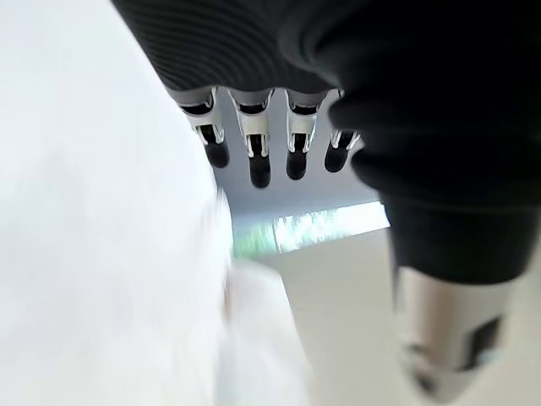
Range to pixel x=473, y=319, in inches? It's roughly 2.9 inches from the lens.
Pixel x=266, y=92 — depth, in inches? Its depth is about 4.4 inches.
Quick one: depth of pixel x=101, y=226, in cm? Pixel x=101, y=226 sits about 25.4 centimeters away.
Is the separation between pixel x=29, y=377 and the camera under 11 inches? Yes.
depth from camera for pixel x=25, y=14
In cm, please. Close to 18.2 centimeters.
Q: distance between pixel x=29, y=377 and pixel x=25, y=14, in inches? Straight line: 9.6 inches.
